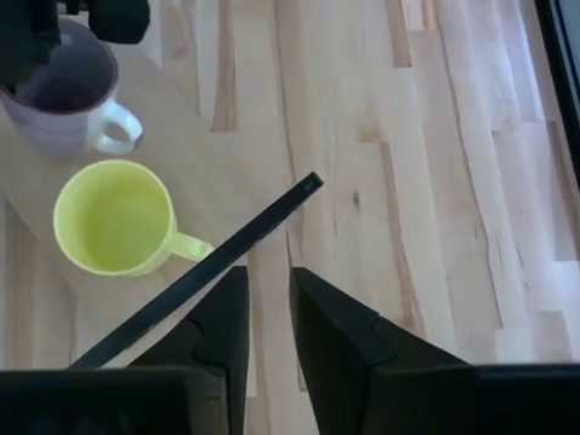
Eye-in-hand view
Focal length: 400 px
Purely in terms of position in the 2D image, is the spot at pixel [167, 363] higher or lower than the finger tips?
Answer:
lower
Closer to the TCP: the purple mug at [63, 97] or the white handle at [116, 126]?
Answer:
the white handle
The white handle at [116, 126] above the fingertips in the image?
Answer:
yes
